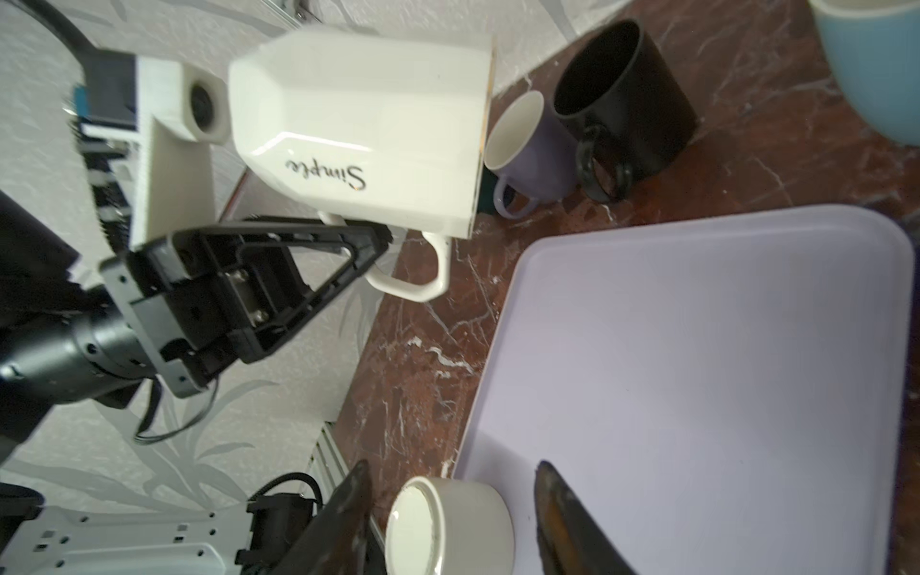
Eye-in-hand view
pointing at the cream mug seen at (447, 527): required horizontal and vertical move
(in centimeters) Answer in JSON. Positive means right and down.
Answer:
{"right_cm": 0, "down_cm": 17}
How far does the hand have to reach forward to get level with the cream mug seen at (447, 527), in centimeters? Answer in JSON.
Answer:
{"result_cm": 8}
